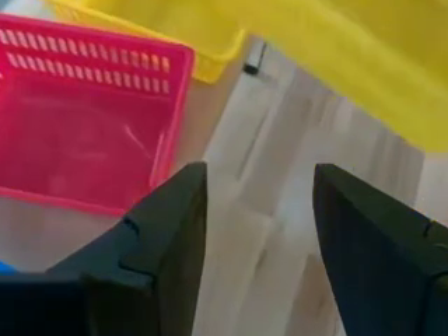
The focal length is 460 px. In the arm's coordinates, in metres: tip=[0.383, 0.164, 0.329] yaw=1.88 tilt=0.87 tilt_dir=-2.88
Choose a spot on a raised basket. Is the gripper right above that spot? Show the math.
Raised basket: pixel (408, 4)
Going straight down, the gripper lands at: (217, 318)
Error right in the picture ≈ 0.103 m
Error up in the picture ≈ 0.150 m
Picture right, in the arm's axes = (cos(yaw), sin(yaw)) = (cos(1.88), sin(1.88)) = (-0.304, 0.953)
Picture up, in the arm's axes = (-sin(yaw), cos(yaw)) = (-0.953, -0.304)
Move = error right * picture right + error up * picture up = 0.103 * (-0.304, 0.953) + 0.150 * (-0.953, -0.304) = (-0.174, 0.053) m
Goal = tip + move = (0.383, 0.164) + (-0.174, 0.053) = (0.209, 0.217) m
Distance to move = sqrt((-0.174)^2 + 0.053^2) = 0.182 m
Lined up (within 0.02 m)? 0.182 >= 0.02, so no
